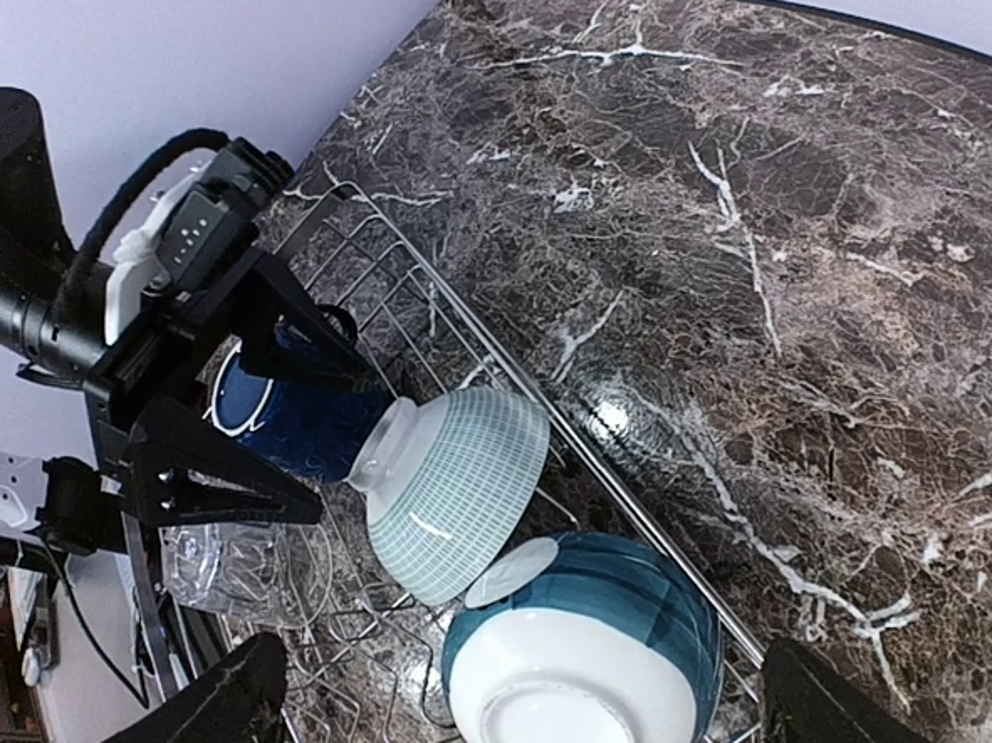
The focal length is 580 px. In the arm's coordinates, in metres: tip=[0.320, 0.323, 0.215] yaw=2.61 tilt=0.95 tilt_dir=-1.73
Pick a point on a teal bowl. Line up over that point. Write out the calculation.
Teal bowl: at (588, 670)
Going straight down, the gripper lands at: (657, 646)
Error right in the image ≈ -0.021 m
Error up in the image ≈ -0.006 m
Image right, in the arm's axes = (cos(yaw), sin(yaw)) = (cos(2.61), sin(2.61)) = (-0.862, 0.507)
Image up, in the arm's axes = (-sin(yaw), cos(yaw)) = (-0.507, -0.862)
Move = error right × image right + error up × image up = -0.021 × (-0.862, 0.507) + (-0.006) × (-0.507, -0.862) = (0.021, -0.005) m
New position = tip + move = (0.320, 0.323) + (0.021, -0.005) = (0.341, 0.318) m
Length of the move = √(0.021² + (-0.005)²) = 0.022 m
Lined up before the move (within 0.02 m)? 0.022 ≥ 0.02, so no
